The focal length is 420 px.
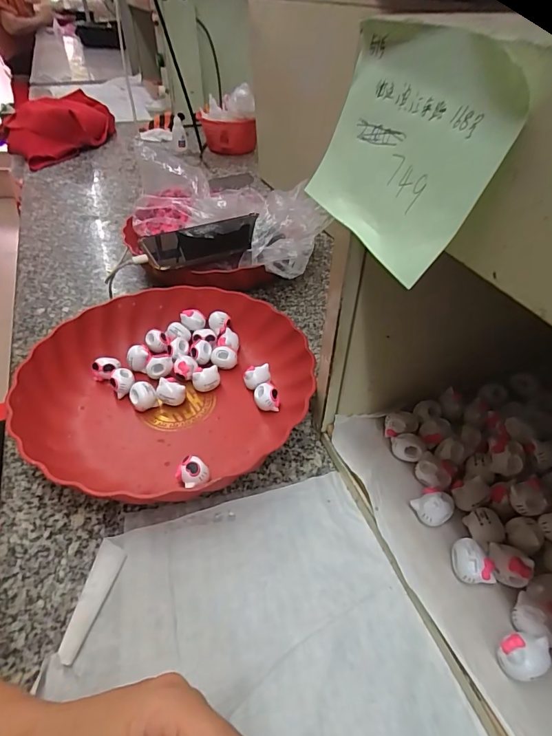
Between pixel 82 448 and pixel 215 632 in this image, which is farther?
pixel 82 448

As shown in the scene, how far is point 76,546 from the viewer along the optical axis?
28.9 centimetres

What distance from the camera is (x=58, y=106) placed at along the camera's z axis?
3.244ft

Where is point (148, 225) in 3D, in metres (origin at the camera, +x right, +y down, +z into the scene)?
(-0.170, -0.189, 0.558)

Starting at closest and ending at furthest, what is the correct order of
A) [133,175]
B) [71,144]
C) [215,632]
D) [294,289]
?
[215,632] < [294,289] < [133,175] < [71,144]

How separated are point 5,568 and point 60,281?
380 millimetres

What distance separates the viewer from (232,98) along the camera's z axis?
34.46 inches

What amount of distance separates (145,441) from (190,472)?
68 mm

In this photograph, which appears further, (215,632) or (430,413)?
(430,413)

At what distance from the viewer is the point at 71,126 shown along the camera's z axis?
0.97m

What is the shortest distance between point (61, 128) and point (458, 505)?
1133 millimetres

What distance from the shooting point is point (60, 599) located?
0.867 feet

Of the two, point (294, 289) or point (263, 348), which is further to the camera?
point (294, 289)

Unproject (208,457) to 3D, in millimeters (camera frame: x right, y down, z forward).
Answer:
(-55, 73, 343)

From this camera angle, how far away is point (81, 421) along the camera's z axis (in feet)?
1.21

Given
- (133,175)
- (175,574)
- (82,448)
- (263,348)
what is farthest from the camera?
(133,175)

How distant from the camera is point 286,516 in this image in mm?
302

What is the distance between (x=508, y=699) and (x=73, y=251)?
668mm

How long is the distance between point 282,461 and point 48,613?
0.603 feet

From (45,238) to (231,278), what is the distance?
0.35 m

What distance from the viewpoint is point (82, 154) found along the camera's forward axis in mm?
949

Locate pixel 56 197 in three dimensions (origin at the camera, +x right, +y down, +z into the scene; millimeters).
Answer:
(-411, -320, 782)

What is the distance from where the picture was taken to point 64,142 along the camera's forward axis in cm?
97.8
